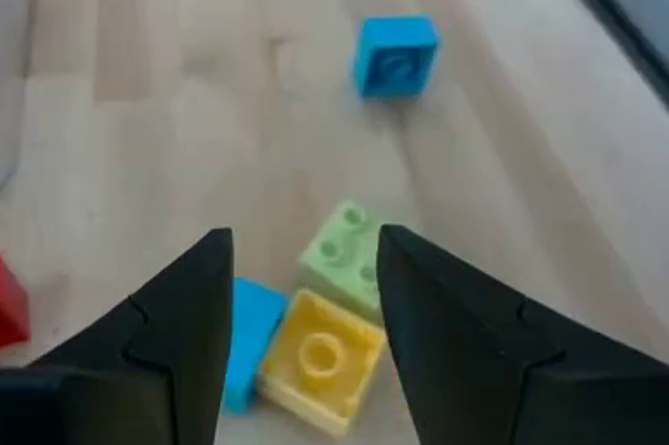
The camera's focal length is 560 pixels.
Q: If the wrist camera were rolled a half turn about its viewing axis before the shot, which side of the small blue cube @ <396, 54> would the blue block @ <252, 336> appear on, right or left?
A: right
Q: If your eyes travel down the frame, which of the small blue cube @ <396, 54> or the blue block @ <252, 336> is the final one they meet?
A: the blue block
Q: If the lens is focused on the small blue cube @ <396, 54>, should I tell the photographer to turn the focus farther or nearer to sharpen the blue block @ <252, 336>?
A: nearer
